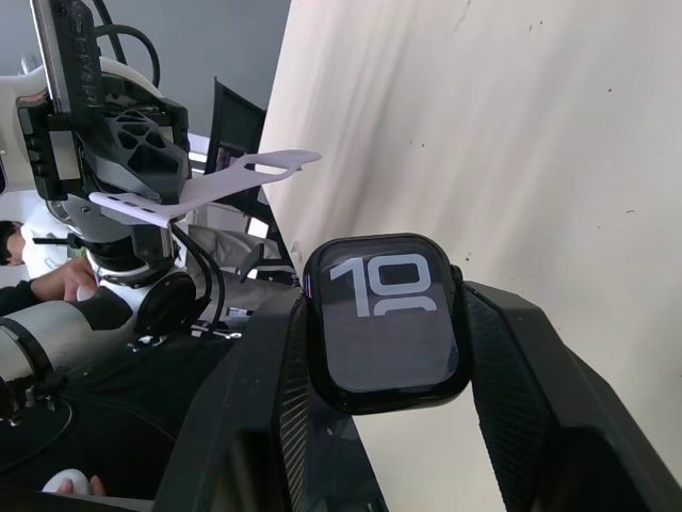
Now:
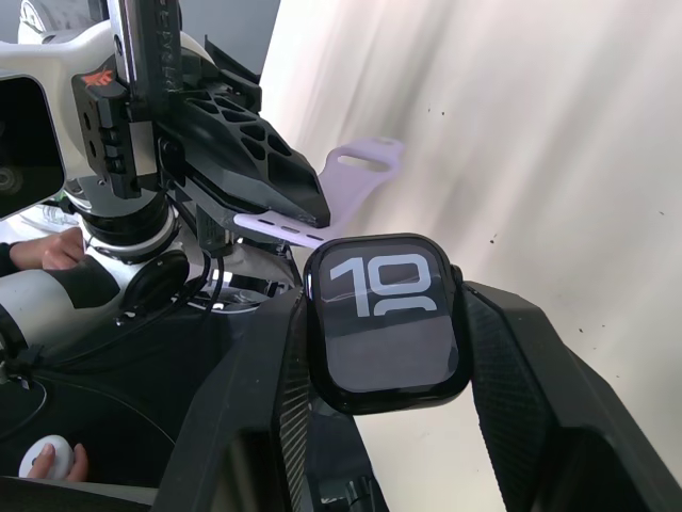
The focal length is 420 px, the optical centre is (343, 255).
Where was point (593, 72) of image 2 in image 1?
[541, 104]
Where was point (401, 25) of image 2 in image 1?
[383, 66]
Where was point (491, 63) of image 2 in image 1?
[459, 98]
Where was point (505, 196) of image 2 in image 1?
[477, 218]
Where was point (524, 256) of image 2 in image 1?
[495, 271]
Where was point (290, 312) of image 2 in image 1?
on the gripper
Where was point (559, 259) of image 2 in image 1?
[524, 272]
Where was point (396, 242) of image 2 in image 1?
on the gripper
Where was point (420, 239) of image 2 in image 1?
on the gripper
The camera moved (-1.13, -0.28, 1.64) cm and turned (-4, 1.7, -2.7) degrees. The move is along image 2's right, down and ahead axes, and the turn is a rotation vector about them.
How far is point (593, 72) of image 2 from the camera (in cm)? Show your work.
In image 1: (541, 104)
Lens distortion: small
Without the rotation = (541, 104) rotated by (4, -1.7, 2.7) degrees = (539, 82)
Shift in x = 539 - 593 = -54 px
Pixels from centre = 539 - 343 = 196 px
Depth = (focal length · move right - pixels from centre · move ahead) / shift = (420 · (-1.13) - 196 · 1.64) / (-54) = (-474.6 - 321.44) / (-54) = -796.04 / (-54) = 14.7 cm
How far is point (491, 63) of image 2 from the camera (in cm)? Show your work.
In image 1: (459, 98)
Lens distortion: small
Without the rotation = (459, 98) rotated by (4, -1.7, 2.7) degrees = (457, 71)
Shift in x = 457 - 491 = -34 px
Pixels from centre = 457 - 343 = 114 px
Depth = (focal length · move right - pixels from centre · move ahead) / shift = (420 · (-1.13) - 114 · 1.64) / (-34) = (-474.6 - 186.96) / (-34) = -661.56 / (-34) = 19.5 cm
